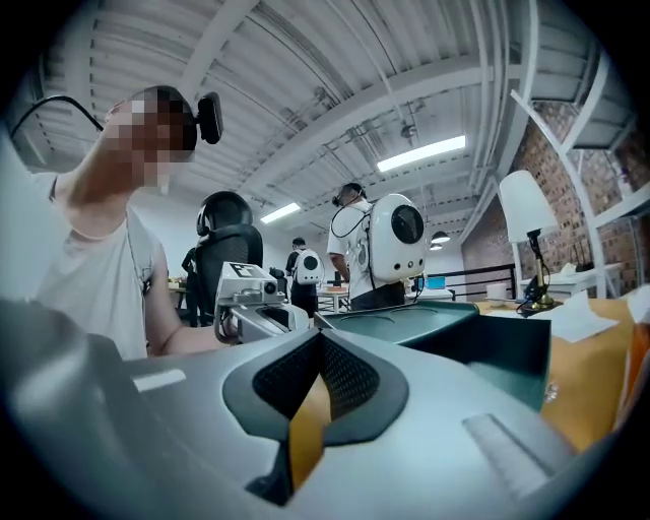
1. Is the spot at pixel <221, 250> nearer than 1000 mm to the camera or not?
yes
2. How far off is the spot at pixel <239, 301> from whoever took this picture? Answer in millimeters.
About 202 mm from the camera.
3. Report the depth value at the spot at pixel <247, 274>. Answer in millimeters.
Roughly 237 mm.
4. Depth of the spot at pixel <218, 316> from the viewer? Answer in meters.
The depth is 0.186 m.
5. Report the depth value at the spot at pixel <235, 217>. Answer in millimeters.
506 mm.
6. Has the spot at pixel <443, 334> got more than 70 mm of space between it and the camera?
yes
